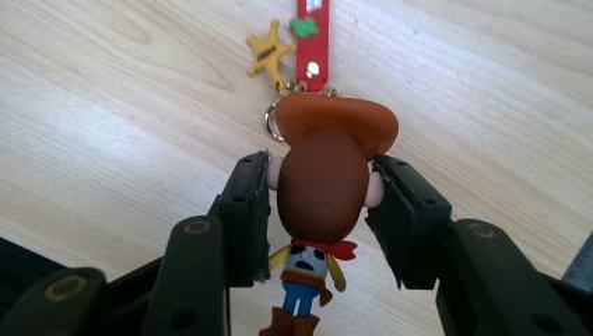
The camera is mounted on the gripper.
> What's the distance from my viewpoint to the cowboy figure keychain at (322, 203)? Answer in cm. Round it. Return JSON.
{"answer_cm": 8}
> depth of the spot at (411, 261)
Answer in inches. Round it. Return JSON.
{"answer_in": 3}
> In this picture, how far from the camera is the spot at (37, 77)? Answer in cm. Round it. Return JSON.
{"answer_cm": 16}
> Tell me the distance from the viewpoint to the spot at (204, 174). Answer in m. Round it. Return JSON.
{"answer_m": 0.17}
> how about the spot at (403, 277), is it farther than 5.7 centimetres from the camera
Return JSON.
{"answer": true}
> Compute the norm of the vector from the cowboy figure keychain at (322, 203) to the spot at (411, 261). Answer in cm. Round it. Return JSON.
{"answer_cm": 3}
